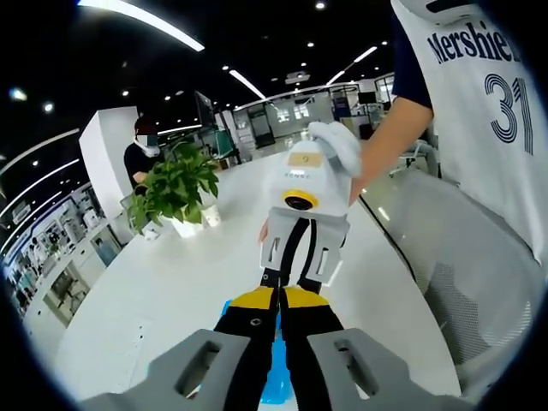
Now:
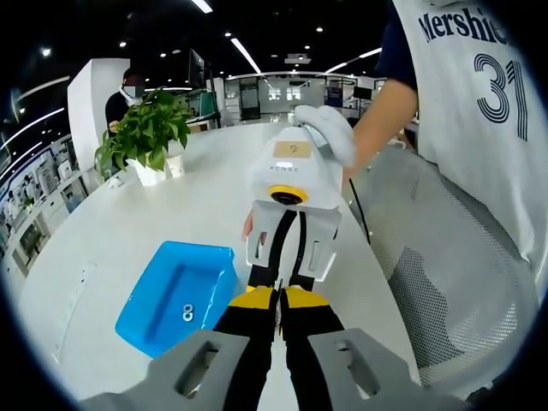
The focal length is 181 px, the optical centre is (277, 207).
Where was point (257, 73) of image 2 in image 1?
[262, 99]
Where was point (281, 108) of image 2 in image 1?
[292, 128]
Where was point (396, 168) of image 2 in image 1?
[421, 192]
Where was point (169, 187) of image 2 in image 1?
[207, 236]
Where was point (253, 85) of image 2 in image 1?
[260, 111]
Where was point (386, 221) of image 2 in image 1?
[419, 243]
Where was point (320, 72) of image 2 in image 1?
[322, 85]
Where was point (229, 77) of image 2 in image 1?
[236, 108]
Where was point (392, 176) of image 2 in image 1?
[419, 200]
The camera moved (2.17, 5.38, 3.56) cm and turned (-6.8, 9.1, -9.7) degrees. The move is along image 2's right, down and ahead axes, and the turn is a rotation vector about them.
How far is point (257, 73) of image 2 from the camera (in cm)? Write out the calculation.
In image 1: (262, 99)
Lens distortion: too large to triangulate
Estimated depth: about 466.7 cm
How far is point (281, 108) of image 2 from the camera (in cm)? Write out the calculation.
In image 1: (292, 128)
Lens distortion: too large to triangulate
Estimated depth: about 526.1 cm
